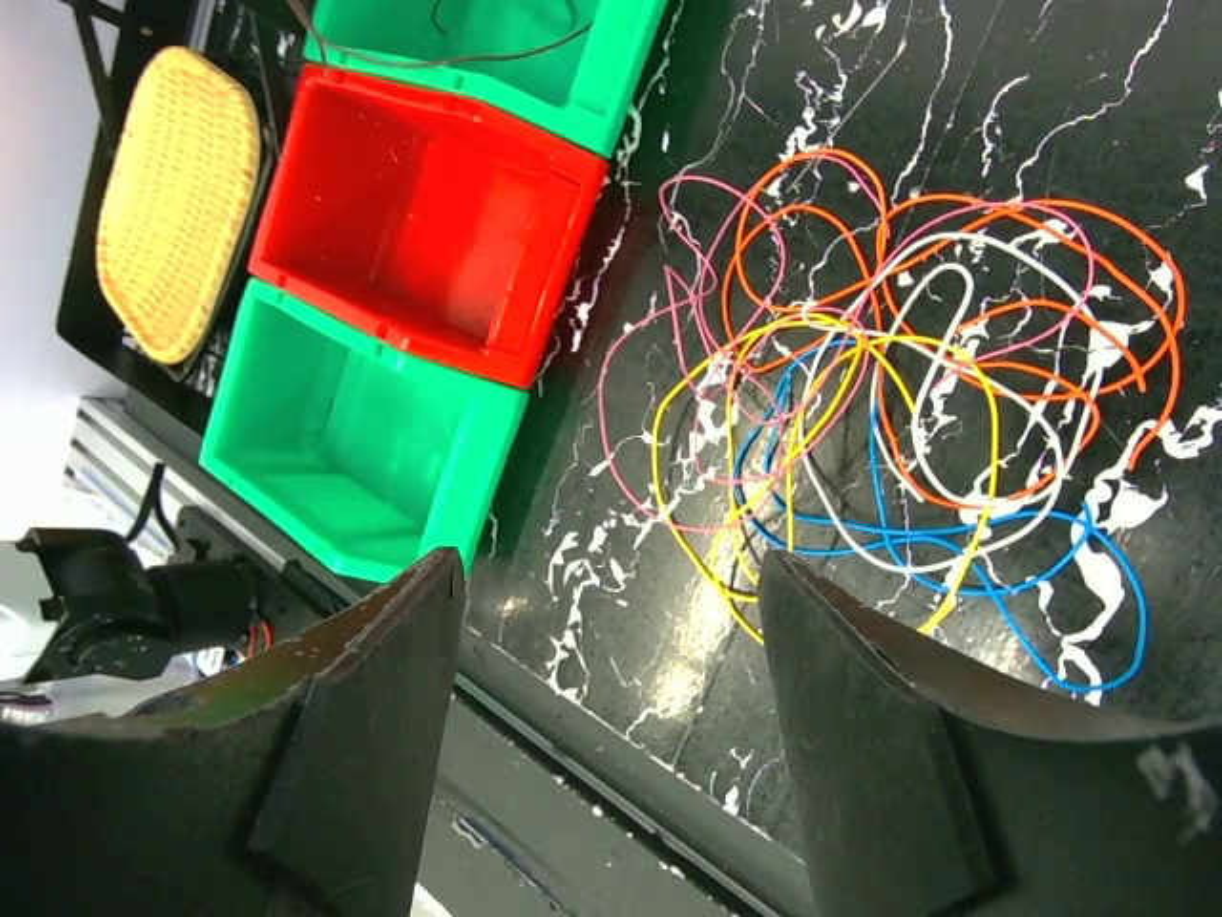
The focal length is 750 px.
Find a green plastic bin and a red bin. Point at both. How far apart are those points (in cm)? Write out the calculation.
Green plastic bin: at (367, 447), depth ~ 48.6 cm
Red bin: at (426, 218), depth ~ 46.0 cm
Gap across the image ~ 14.8 cm
Depth gap = 48.6 - 46.0 = 2.6 cm
Straight-line distance = sqrt(gap across the image**2 + depth gap**2) = sqrt(14.8**2 + 2.6**2) = 15.0 cm
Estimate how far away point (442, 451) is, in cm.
45.2
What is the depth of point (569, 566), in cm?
40.5
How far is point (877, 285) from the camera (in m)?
0.32
